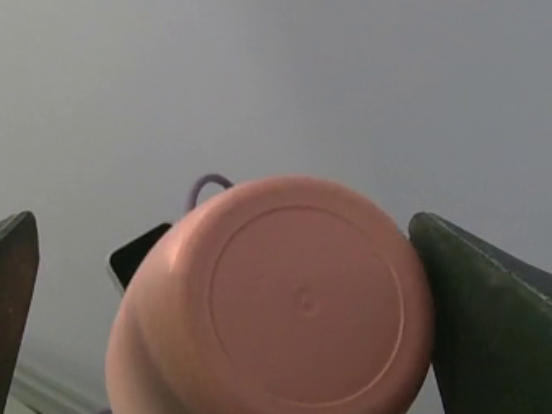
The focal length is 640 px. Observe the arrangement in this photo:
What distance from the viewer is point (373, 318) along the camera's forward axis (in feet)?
0.40

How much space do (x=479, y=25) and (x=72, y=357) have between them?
24.45 inches

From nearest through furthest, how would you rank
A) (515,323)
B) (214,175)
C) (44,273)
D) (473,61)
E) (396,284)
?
(515,323)
(396,284)
(473,61)
(214,175)
(44,273)

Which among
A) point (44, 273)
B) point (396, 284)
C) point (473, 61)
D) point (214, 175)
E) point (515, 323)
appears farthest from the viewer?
point (44, 273)

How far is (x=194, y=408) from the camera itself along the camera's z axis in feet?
0.37

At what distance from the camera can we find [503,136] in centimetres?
69.6

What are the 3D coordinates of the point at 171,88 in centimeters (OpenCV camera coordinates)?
(-11.9, -13.5, 71.7)

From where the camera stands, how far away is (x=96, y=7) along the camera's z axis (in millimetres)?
703

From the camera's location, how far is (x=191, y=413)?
4.51 inches

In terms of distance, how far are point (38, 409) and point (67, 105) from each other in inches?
15.05

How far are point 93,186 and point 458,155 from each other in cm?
41.9

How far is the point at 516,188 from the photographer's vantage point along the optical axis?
2.325 feet

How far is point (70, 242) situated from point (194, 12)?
316 millimetres

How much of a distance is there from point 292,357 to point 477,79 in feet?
2.06

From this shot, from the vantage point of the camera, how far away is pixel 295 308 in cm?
11.9

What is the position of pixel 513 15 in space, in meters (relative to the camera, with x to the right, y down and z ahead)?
(0.245, -0.198, 0.665)

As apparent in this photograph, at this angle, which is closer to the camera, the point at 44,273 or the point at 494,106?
the point at 494,106

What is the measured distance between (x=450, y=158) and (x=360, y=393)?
2.038 feet

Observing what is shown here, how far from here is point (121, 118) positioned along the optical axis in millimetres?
732

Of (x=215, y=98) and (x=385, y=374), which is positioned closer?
(x=385, y=374)

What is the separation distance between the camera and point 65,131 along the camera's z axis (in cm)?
74.2

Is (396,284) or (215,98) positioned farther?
(215,98)

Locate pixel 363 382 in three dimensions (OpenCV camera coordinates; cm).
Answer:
(1.5, 3.1, 11.9)
